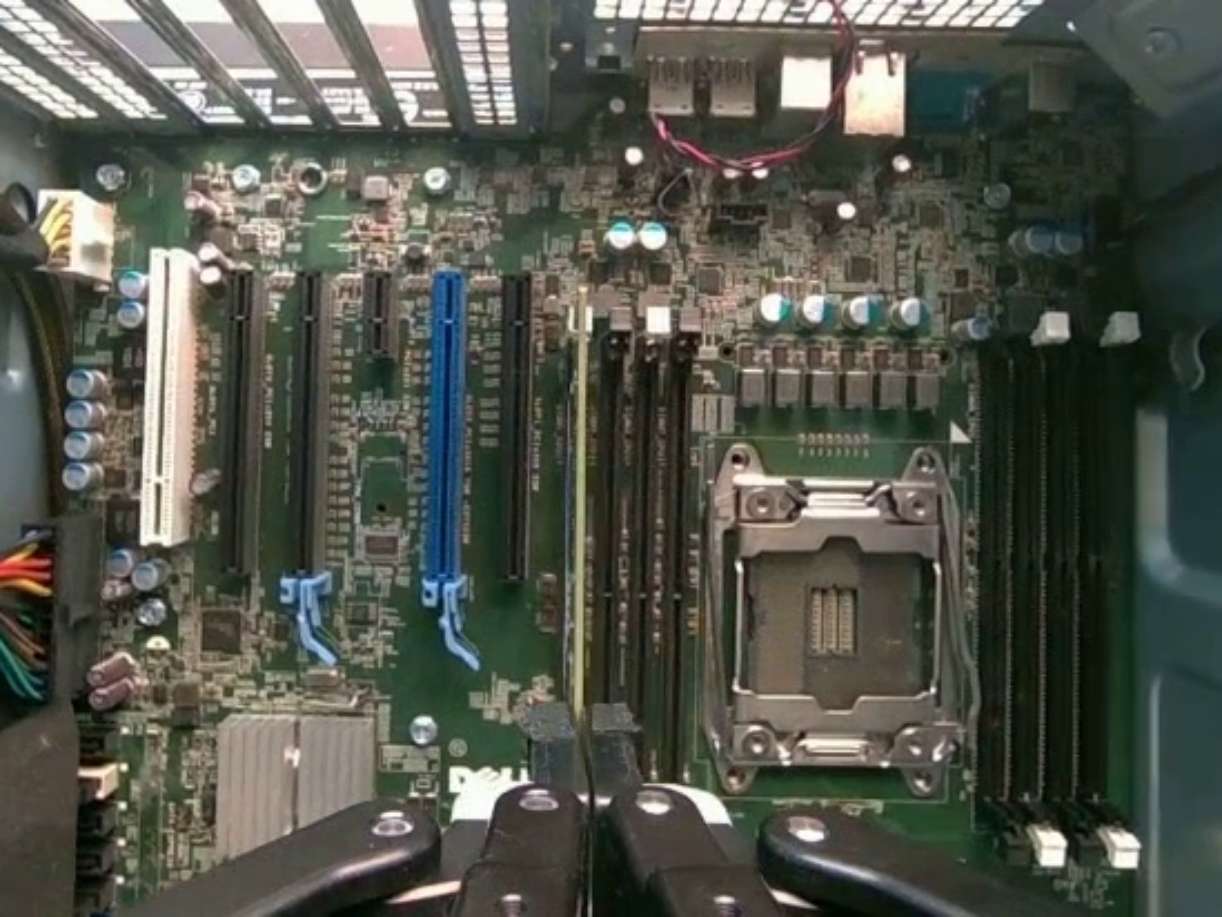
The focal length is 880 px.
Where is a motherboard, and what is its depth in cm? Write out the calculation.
Location: (481, 432)
Edges: (81, 505), (1107, 505)
Apparent span = 1107 - 81 = 1026 px
Real span ~ 30.9 cm
Distance = focal length * real span / apparent span = 880 * 30.9 / 1026 = 26.5 cm
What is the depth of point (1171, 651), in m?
0.25
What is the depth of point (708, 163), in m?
0.26
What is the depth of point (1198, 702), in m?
0.24
